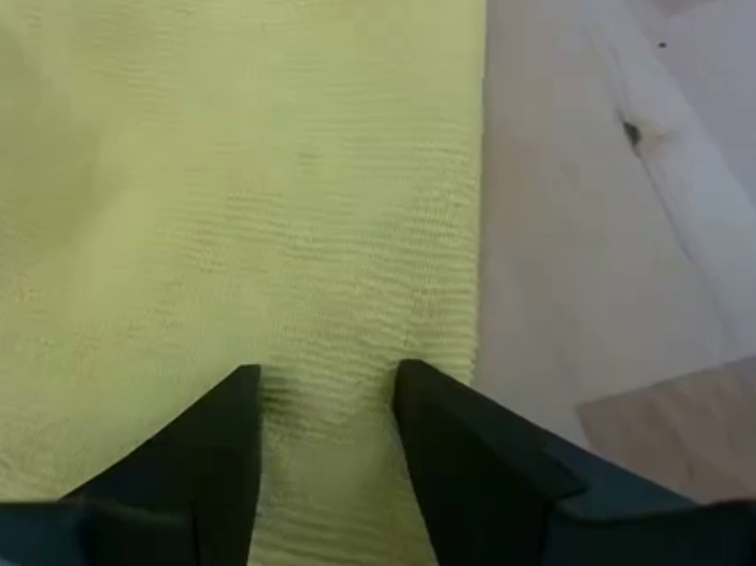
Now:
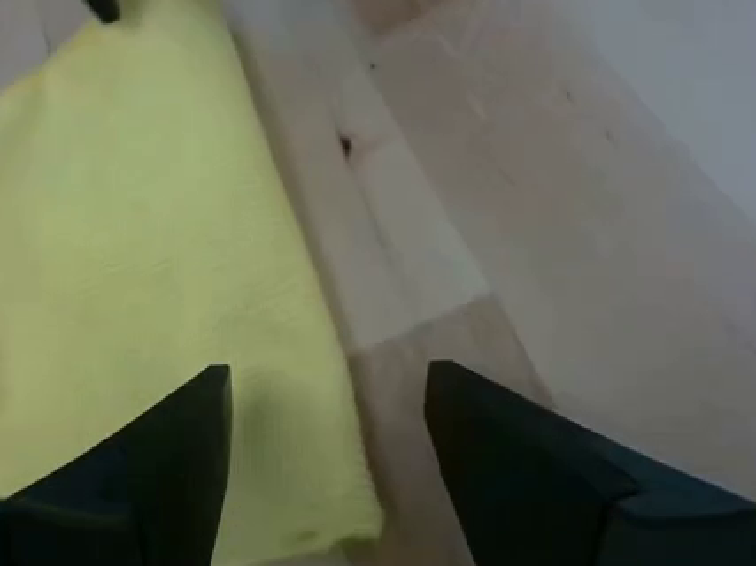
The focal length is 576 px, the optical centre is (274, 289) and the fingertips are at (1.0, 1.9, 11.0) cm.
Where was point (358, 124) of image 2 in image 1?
[649, 109]
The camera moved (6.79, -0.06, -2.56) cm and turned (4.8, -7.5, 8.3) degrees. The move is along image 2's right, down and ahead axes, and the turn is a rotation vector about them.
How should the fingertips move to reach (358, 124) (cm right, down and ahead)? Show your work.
In image 1: (649, 109)
Lens distortion: small
Corrected for the turn = (649, 109) rotated by (-4.8, 7.5, -8.3) degrees = (724, 85)
Disparity in x = 724 - 358 = 366 px
Pixels from centre = 724 - 274 = 450 px
Depth = (focal length * move right - pixels from centre * move ahead) / disparity = (576 * 6.79 - 450 * (-2.56)) / 366 = (3911.04 - (-1152)) / 366 = 5063.04 / 366 = 13.8 cm
Right of the camera = (x - centre x) * depth / focal length = (358 - 274) * 13.8 / 576 = 2.0 cm
Down from the camera = (y - centre y) * depth / focal length = (124 - 289) * 13.8 / 576 = -4.0 cm
Offset = (right, down, depth) - fingertips = (2.0, -4.0, 13.8) - (1.0, 1.9, 11.0) = (1.0, -5.9, 2.8) cm
If I closed now, would that point be between the fingertips? no
